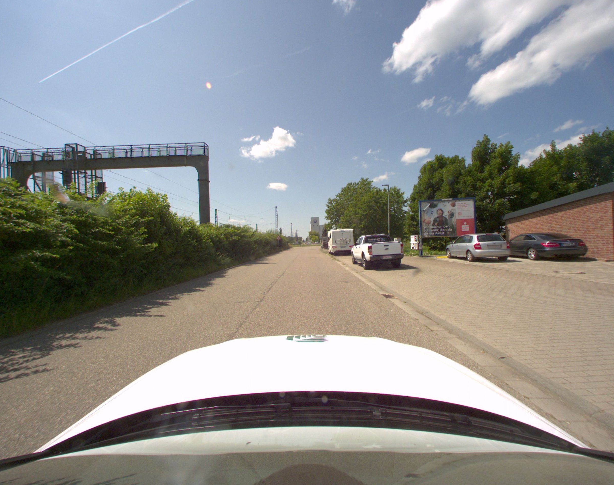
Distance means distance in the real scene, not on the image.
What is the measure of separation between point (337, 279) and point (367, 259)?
11.1 ft

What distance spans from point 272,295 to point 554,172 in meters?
24.9

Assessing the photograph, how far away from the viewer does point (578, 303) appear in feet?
16.5

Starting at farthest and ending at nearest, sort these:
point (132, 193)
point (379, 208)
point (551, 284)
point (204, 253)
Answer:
point (379, 208), point (204, 253), point (132, 193), point (551, 284)

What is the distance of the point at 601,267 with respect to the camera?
938cm

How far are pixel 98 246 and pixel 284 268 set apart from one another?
31.4ft

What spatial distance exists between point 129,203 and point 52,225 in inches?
113

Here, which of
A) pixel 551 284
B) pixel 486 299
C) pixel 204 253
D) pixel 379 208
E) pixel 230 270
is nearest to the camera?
pixel 486 299

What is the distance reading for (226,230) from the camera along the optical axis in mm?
17407

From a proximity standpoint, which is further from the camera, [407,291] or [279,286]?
[279,286]

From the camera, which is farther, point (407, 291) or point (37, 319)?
point (407, 291)

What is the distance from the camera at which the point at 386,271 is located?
455 inches

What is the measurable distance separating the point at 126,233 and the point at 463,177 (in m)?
23.7

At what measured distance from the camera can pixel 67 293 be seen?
227 inches

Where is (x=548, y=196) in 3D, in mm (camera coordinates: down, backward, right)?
(-3206, -17620, 16986)

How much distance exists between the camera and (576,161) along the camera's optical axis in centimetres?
1997

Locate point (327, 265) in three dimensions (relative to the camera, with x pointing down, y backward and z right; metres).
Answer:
(1.47, -15.91, 1.32)

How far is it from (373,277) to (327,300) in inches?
159

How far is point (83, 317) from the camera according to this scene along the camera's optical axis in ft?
16.4

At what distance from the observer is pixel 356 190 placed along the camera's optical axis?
37.2 metres

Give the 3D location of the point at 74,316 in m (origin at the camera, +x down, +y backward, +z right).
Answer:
(1.49, -4.95, -4.74)

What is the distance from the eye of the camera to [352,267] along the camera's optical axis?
1407 centimetres

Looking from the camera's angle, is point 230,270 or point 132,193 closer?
point 132,193
